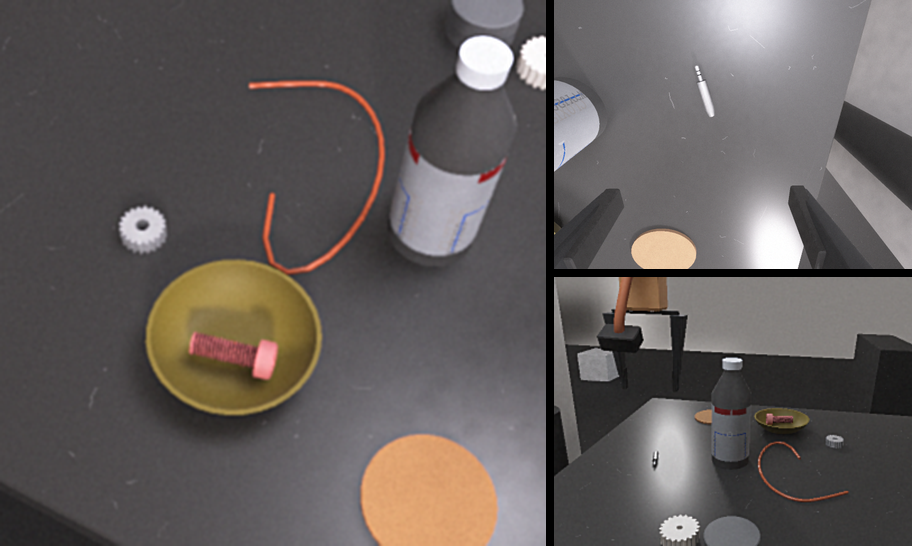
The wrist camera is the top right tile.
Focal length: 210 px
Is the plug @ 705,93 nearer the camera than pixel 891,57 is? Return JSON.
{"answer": true}

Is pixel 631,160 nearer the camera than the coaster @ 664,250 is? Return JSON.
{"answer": true}

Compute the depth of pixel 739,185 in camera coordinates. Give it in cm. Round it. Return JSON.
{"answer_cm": 25}

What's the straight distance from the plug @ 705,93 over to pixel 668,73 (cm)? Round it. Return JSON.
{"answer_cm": 4}

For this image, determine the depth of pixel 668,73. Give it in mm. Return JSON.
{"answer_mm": 197}

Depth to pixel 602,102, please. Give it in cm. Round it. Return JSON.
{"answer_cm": 20}

